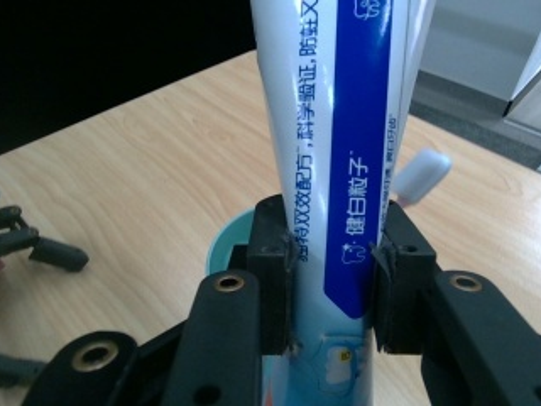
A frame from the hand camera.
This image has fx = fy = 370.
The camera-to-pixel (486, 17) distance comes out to 51.3 inches.
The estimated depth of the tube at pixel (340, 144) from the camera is 3.0 inches.
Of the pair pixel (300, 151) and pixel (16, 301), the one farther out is pixel (16, 301).
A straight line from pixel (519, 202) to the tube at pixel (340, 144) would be 14.3 inches long.
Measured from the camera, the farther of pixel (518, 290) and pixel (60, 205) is pixel (60, 205).
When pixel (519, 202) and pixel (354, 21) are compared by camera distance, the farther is pixel (519, 202).
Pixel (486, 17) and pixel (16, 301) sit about 63.3 inches from each other.
